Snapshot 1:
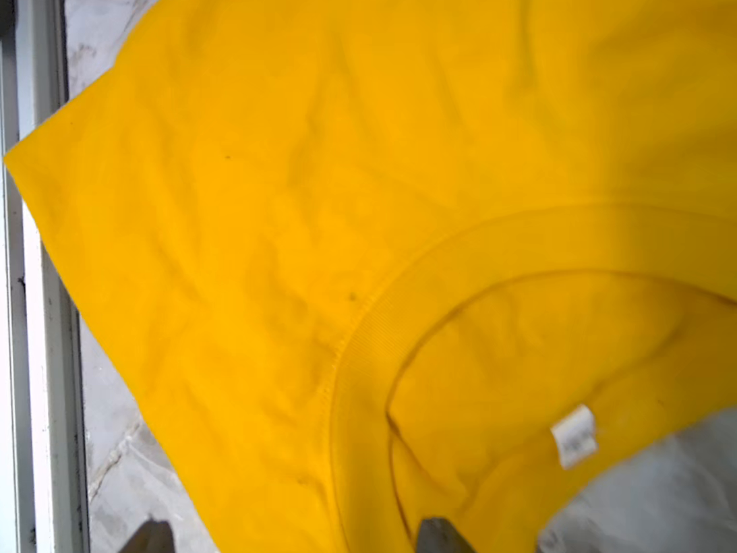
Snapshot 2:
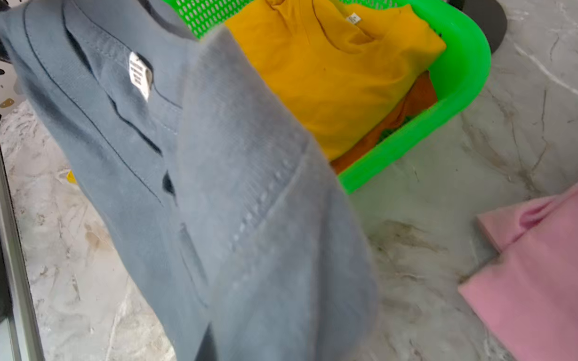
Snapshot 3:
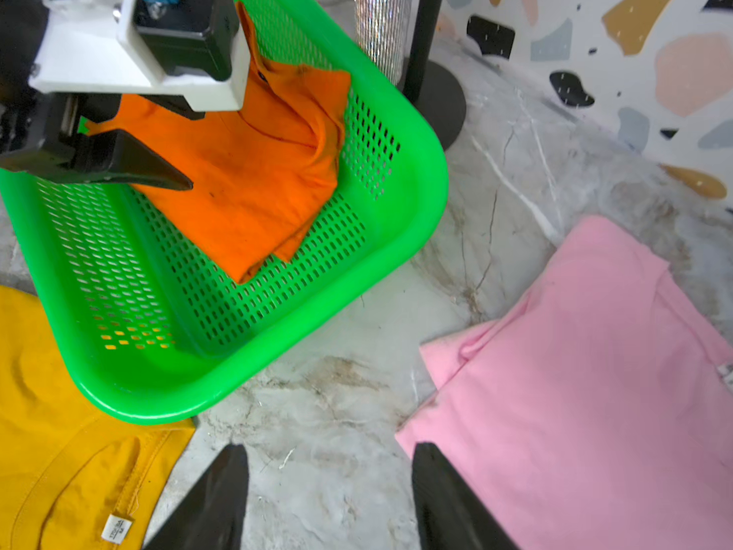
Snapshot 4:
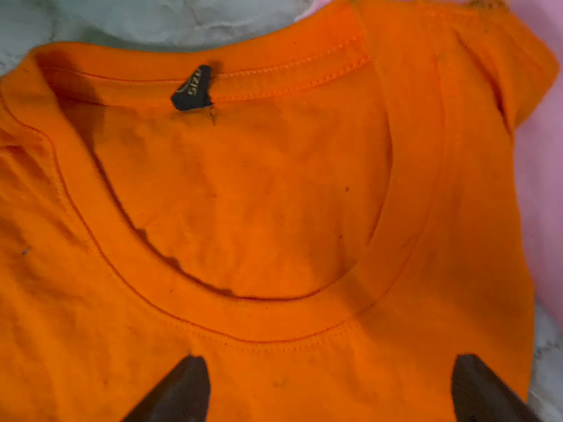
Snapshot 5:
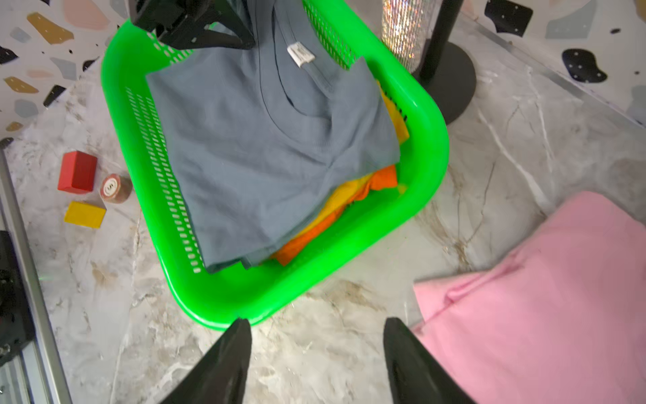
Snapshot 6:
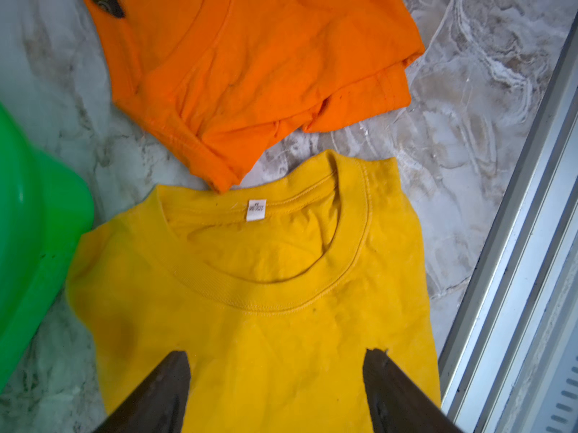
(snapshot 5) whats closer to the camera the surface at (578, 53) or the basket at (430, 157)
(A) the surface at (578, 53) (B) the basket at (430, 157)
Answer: (B)
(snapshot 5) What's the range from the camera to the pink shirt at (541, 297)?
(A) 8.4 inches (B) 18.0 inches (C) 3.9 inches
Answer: (A)
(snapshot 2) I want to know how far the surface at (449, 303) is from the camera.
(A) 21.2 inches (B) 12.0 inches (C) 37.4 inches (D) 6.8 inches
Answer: (B)
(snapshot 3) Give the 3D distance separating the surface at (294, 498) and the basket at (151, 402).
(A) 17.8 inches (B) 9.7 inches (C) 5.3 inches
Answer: (C)
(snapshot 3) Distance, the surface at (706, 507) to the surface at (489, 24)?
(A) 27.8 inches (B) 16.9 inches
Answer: (B)
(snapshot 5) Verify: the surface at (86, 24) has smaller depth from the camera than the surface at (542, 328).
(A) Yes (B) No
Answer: (B)
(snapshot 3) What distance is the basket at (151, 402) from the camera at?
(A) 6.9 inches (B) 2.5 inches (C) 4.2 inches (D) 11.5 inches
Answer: (A)
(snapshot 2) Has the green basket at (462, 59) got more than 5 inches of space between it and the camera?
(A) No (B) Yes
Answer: (B)
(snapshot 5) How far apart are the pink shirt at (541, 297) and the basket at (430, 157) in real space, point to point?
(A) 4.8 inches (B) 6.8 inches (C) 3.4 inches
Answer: (B)
